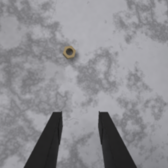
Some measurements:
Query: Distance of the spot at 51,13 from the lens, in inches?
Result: 6.7 in
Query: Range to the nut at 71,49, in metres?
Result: 0.168 m
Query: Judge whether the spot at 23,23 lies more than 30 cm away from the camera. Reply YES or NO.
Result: NO
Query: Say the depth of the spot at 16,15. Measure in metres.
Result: 0.163 m
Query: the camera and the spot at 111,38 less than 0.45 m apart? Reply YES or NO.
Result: YES
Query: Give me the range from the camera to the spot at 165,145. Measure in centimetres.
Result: 19.1 cm
